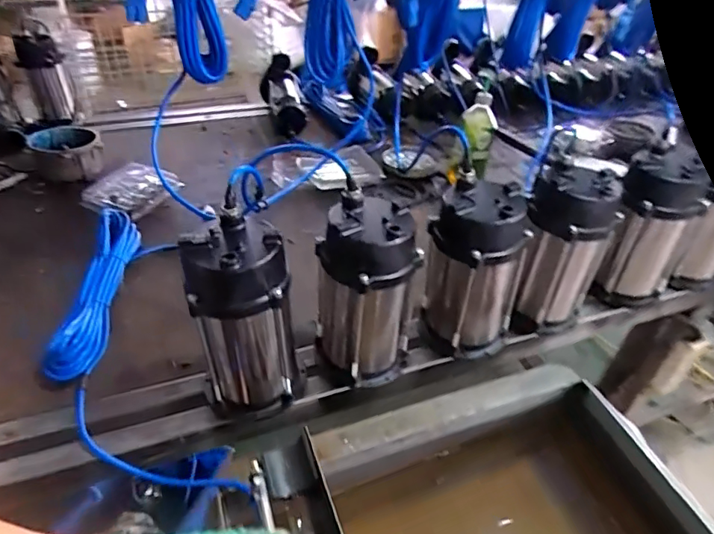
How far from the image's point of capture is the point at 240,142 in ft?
4.07

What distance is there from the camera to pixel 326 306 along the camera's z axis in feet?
2.32

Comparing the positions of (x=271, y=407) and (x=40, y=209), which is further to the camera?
(x=40, y=209)

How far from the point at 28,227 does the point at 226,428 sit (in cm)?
66.1

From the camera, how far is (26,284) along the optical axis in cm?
87.4

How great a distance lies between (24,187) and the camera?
42.91 inches

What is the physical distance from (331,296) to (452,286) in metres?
0.18

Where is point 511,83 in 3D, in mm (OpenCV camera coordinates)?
(463, -550, 1479)

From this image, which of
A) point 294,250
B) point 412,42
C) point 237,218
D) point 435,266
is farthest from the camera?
point 294,250

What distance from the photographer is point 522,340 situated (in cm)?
81.2

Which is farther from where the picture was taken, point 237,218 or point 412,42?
point 412,42

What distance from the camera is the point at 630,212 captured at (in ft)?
2.58

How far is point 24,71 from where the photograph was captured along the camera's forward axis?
3.798ft

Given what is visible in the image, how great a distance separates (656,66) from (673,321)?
0.95 meters

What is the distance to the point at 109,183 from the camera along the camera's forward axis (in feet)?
3.48

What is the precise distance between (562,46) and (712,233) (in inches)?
17.11

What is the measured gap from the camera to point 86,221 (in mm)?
1006

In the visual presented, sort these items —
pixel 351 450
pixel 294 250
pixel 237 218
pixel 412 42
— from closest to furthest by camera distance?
1. pixel 237 218
2. pixel 351 450
3. pixel 412 42
4. pixel 294 250

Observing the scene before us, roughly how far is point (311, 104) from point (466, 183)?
92.3cm

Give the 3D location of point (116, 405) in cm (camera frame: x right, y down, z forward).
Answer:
(-33.4, 19.2, 68.4)

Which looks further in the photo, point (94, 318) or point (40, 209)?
point (40, 209)

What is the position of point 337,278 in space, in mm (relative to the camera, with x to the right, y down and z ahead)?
(-24, 15, 629)

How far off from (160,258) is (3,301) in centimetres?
26.0
